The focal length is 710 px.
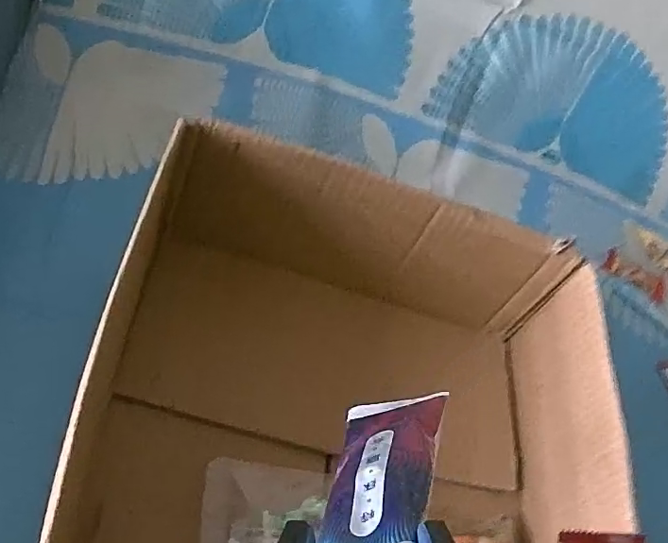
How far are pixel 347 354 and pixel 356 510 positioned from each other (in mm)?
328

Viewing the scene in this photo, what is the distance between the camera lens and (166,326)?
0.43m

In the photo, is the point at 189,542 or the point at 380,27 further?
the point at 380,27

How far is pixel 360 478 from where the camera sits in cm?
14.6

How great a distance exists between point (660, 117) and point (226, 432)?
1.792 ft

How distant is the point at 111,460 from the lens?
0.36 metres

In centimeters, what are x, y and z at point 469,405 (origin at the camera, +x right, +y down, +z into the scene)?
(9.4, 9.2, 47.6)

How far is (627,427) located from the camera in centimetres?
55.5

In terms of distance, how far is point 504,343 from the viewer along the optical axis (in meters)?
0.52

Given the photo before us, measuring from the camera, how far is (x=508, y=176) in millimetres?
665

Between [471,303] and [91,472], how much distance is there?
0.949 feet

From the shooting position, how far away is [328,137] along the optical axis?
0.61 meters

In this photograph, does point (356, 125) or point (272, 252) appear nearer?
point (272, 252)

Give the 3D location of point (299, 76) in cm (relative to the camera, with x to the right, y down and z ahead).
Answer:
(-3.2, -17.4, 61.1)

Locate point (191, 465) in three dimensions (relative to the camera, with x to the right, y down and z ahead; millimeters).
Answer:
(-81, 107, 380)

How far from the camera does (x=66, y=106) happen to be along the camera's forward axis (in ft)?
1.78

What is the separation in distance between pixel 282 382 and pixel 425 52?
345mm

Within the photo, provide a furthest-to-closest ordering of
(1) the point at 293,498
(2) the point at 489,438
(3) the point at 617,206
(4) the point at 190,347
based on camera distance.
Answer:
(3) the point at 617,206 → (2) the point at 489,438 → (4) the point at 190,347 → (1) the point at 293,498

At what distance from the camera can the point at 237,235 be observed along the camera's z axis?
18.58 inches

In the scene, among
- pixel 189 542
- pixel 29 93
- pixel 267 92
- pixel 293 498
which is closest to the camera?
pixel 189 542

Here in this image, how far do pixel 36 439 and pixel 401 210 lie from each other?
265 mm

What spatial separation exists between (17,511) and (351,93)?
0.44 meters
